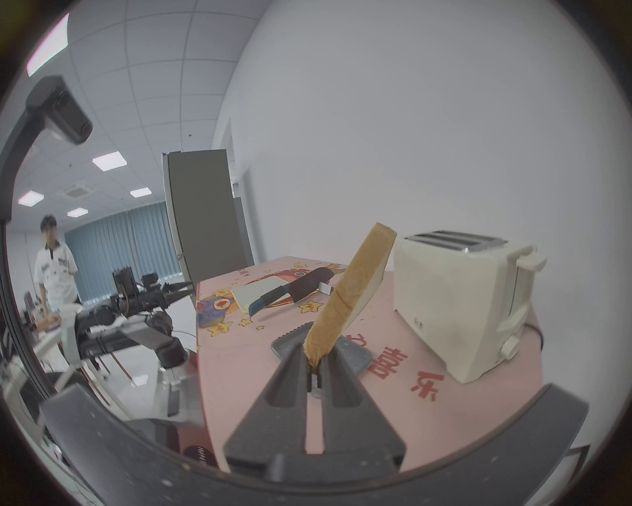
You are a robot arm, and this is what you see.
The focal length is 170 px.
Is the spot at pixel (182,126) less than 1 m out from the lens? no
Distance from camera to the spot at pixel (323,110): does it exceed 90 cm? no
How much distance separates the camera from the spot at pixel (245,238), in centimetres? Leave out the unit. 192.6
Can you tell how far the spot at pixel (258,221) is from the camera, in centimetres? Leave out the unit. 145.0
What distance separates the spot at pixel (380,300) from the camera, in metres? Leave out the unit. 0.394
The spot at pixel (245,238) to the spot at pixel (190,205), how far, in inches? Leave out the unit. 35.2
